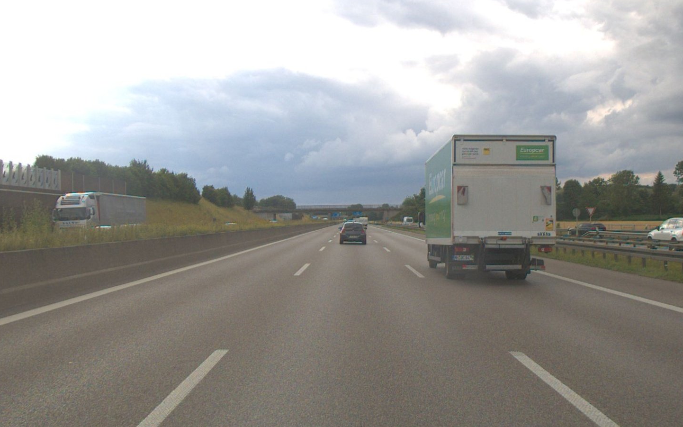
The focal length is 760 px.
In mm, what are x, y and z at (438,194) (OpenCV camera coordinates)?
(2684, -501, 21083)

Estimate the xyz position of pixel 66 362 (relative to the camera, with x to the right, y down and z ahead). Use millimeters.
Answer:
(-2979, 1536, 8379)

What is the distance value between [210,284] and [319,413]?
1258 centimetres

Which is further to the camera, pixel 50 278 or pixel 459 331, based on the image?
pixel 50 278

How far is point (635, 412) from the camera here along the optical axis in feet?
19.9

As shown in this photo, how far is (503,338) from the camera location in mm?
9974

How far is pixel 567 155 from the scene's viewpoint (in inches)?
683

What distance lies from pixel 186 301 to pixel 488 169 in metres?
7.30

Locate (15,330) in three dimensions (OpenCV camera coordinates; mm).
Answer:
(-4483, 1533, 10683)

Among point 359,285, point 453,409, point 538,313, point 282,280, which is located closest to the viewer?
point 453,409

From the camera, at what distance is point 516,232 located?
1714cm

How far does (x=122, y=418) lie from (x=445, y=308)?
819 cm

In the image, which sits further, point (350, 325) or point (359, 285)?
point (359, 285)

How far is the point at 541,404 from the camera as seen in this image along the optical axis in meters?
6.40

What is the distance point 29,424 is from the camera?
229 inches

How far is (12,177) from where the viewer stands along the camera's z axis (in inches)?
2890

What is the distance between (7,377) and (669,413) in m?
6.08

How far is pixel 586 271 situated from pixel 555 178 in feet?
23.3

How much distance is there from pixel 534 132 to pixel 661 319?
6404 mm

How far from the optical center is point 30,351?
8.96m

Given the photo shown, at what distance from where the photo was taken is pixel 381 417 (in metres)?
6.01

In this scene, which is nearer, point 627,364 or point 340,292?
point 627,364

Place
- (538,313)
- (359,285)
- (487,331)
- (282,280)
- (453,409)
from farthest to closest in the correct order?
(282,280) → (359,285) → (538,313) → (487,331) → (453,409)
